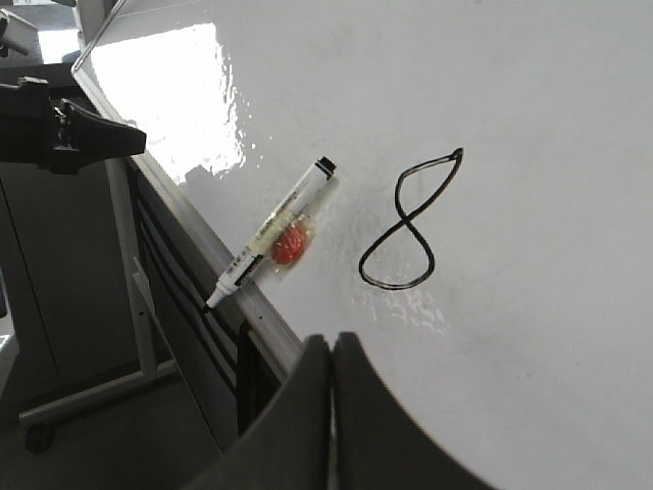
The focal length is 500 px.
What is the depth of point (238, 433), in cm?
58.7
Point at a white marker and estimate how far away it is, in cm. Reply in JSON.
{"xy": [318, 174], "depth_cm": 33.9}
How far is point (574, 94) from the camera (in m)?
0.268
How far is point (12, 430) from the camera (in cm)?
127.2
